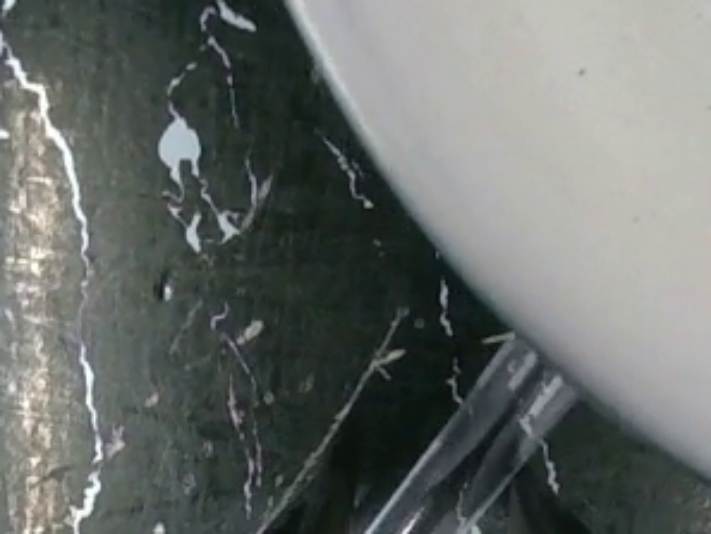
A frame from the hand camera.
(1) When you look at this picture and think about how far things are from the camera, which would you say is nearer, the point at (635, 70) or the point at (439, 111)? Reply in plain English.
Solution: From the camera's viewpoint, the closer of the point at (635, 70) and the point at (439, 111) is the point at (439, 111).
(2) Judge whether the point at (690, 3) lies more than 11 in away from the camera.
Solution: no
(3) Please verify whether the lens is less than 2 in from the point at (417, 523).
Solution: no
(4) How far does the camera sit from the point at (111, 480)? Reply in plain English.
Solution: The z-distance from the camera to the point at (111, 480) is 6.0 in.
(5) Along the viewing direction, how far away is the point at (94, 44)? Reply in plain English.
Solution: From the lens, the point at (94, 44) is about 5.3 in away.
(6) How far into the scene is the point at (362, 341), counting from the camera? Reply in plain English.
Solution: The distance from the camera to the point at (362, 341) comes out to 5.6 in.
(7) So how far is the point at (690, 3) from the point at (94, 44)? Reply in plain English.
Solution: The actual distance between the point at (690, 3) and the point at (94, 44) is close to 3.1 in.
